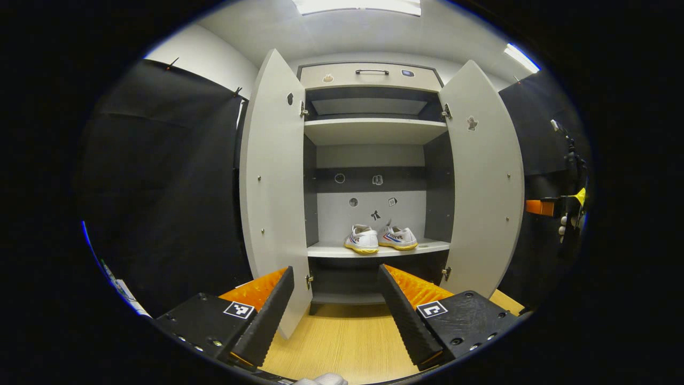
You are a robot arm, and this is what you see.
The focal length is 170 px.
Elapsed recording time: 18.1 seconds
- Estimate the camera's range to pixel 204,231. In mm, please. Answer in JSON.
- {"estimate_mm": 726}
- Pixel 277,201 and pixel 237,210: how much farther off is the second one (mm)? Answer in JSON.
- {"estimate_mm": 654}
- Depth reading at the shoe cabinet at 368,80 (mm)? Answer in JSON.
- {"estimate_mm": 450}
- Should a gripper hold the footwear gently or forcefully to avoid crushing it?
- Gently
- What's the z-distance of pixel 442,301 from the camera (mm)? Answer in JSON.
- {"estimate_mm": 65}
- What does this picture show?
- A fisheye view from between two gripper fingers shows an open cabinet with a pair of sneakers on one of its shelves.
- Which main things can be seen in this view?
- Open cabinet, shoes, gripper fingers, black curtain
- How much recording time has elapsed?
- The elapsed recording time is 18.1 seconds.
